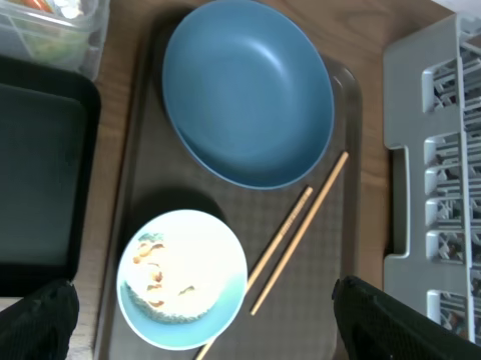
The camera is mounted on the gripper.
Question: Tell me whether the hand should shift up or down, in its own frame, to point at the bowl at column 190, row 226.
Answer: Down.

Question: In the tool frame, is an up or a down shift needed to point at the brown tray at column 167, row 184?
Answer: Down.

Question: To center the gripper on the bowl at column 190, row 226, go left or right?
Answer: Left.

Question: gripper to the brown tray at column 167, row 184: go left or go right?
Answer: Left.

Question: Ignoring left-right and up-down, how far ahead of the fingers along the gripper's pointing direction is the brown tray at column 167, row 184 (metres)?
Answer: 0.23 m.

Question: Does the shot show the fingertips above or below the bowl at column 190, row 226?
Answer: Below.

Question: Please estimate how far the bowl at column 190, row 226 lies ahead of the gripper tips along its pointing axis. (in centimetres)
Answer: 19 cm.

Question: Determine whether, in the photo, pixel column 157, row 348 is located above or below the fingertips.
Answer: Below.

